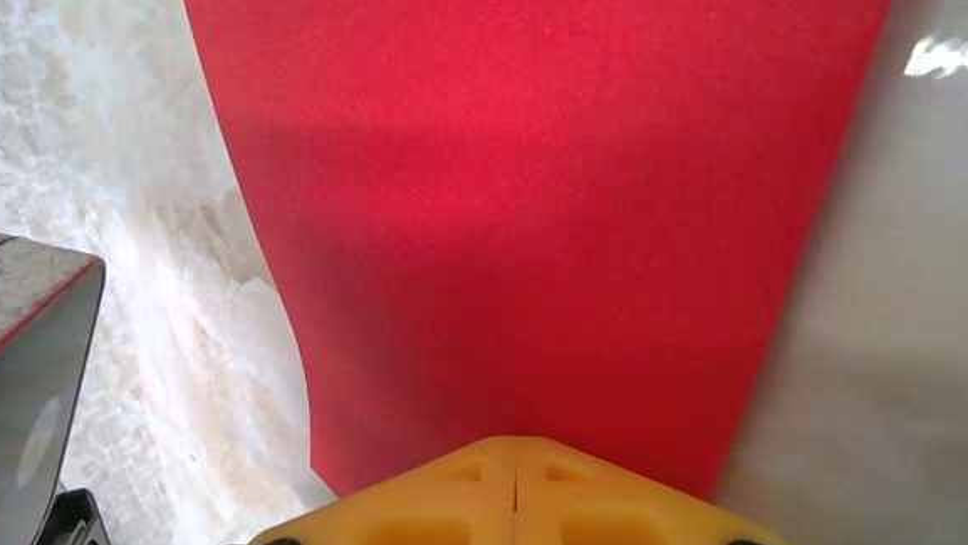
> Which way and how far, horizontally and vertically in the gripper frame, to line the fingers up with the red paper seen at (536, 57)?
right 2 mm, then up 55 mm
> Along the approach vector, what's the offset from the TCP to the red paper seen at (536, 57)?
approximately 16 mm
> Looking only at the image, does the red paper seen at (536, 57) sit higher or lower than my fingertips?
higher
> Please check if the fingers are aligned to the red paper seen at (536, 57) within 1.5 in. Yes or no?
no
